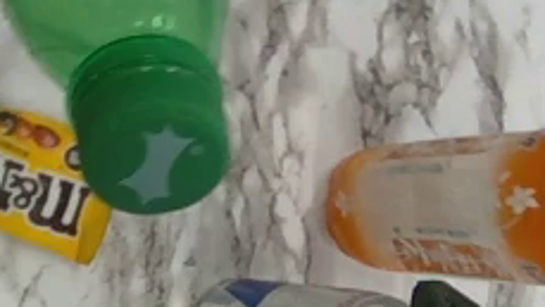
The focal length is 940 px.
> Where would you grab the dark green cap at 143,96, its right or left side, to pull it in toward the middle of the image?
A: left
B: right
B
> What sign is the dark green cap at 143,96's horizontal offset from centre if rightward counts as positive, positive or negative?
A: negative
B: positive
A
